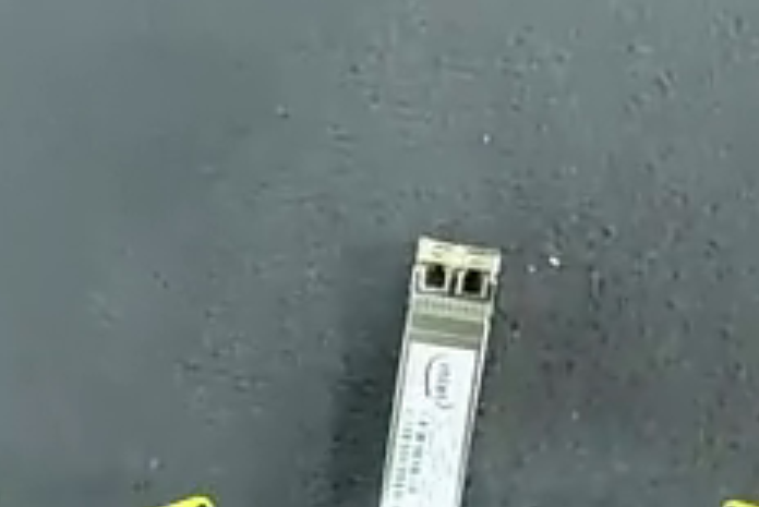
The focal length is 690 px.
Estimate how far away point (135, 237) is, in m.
0.126
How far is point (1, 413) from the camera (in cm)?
12.3
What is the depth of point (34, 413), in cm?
12.3
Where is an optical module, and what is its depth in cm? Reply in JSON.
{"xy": [433, 400], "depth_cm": 11.4}
